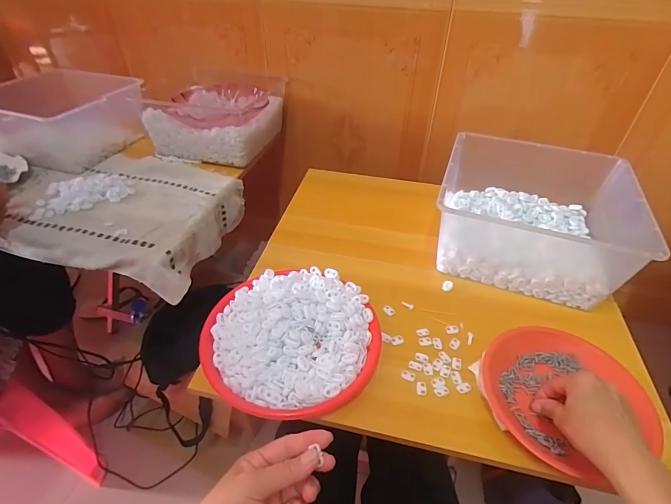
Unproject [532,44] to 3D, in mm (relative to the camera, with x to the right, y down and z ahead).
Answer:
(414, -438, 792)

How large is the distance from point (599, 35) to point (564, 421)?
764 millimetres

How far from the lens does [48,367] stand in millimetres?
820

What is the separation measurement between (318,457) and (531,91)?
0.885m

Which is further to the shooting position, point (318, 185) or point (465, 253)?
point (318, 185)

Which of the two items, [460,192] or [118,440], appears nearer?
[460,192]

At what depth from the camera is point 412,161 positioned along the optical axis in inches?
39.83

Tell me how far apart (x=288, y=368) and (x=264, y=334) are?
56mm

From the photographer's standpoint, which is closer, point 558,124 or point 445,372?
point 445,372

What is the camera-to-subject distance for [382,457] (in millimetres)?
578

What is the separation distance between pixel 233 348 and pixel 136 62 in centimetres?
92.9

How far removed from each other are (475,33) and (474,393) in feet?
2.405

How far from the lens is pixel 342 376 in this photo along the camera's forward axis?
466mm

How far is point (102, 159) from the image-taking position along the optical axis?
84.3cm

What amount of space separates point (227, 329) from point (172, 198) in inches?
15.32

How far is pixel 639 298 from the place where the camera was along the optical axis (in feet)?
3.555

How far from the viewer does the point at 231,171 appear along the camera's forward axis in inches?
33.89

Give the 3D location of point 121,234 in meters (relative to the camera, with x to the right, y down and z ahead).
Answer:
(-0.387, -0.031, 0.670)

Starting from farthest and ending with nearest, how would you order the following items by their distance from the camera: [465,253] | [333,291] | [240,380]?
[465,253], [333,291], [240,380]

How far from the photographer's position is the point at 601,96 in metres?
0.819

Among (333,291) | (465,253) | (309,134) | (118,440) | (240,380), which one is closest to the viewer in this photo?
(240,380)

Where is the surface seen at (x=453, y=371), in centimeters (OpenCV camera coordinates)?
(15.9, 16.1, 50.3)

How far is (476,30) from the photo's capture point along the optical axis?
79.7 centimetres
